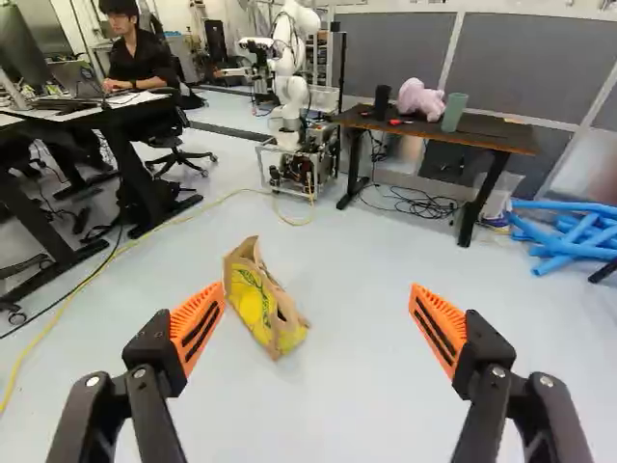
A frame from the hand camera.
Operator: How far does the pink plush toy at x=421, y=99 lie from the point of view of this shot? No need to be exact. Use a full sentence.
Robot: Looking through the camera, the pink plush toy at x=421, y=99 is about 51 inches away.
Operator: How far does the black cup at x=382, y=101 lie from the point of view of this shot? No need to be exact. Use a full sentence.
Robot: Looking through the camera, the black cup at x=382, y=101 is about 51 inches away.
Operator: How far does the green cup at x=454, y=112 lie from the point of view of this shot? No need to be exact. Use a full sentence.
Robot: Looking through the camera, the green cup at x=454, y=112 is about 45 inches away.
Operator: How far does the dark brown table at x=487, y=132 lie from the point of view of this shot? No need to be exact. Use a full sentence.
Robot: Looking through the camera, the dark brown table at x=487, y=132 is about 46 inches away.
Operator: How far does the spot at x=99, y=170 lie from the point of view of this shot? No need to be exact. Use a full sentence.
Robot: Looking through the camera, the spot at x=99, y=170 is about 91 inches away.
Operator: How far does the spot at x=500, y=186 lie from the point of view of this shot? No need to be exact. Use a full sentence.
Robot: Looking through the camera, the spot at x=500, y=186 is about 57 inches away.
